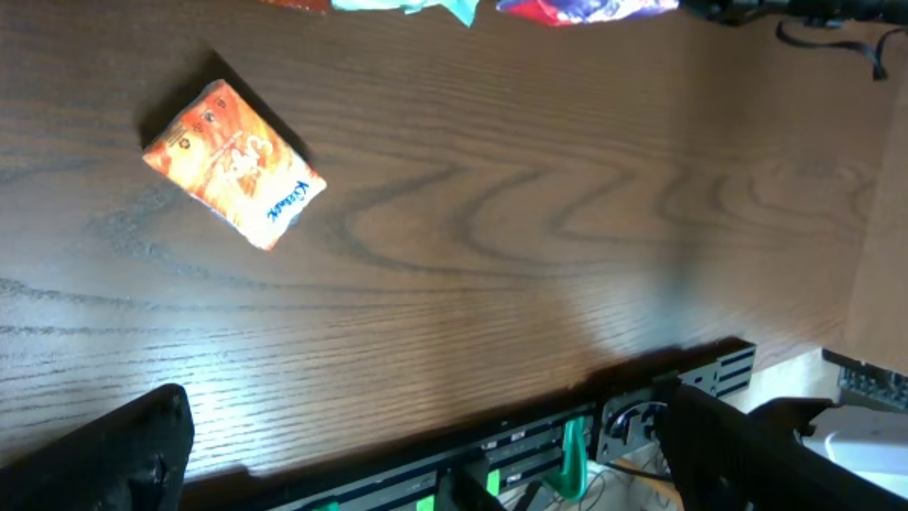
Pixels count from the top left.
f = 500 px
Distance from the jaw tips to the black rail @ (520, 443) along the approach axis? Approximately 8.9 inches
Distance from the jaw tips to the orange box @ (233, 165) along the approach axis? Approximately 6.2 inches
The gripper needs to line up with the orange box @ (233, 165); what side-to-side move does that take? Left 3.6 inches
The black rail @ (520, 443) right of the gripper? Yep
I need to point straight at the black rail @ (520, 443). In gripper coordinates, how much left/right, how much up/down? Right 3.2 inches; down 10.5 inches
